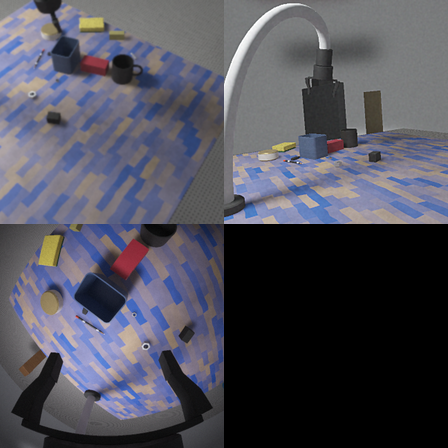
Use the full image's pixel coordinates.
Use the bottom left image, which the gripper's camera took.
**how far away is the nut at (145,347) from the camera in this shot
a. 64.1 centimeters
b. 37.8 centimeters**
b

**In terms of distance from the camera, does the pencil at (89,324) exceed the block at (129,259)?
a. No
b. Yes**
b

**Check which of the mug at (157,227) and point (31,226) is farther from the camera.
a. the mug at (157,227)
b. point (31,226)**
b

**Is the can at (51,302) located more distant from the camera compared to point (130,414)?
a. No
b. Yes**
a

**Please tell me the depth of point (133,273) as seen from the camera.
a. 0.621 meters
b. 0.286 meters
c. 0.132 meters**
b

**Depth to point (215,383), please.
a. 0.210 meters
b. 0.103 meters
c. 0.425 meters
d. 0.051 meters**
c

